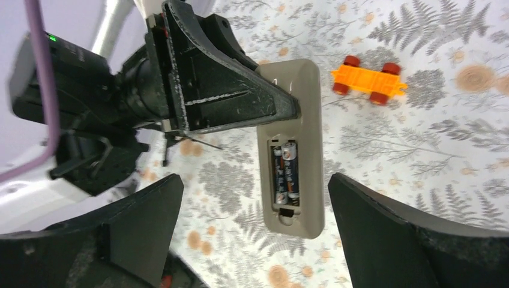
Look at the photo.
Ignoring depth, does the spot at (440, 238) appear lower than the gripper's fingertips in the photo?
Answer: Yes.
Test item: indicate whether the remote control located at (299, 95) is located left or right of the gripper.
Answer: Right.
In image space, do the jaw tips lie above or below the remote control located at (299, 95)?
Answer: Below.
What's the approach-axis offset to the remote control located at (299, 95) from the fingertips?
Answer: Approximately 5.6 centimetres.
